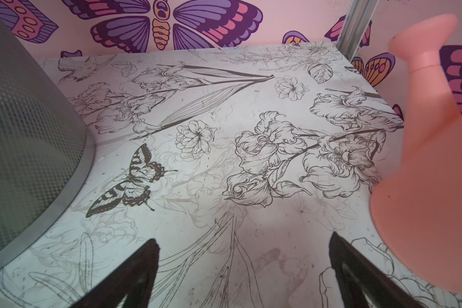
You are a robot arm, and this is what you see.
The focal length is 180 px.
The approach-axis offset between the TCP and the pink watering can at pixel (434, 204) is 3 cm.
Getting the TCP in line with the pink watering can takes 13 cm to the right and 0 cm up.
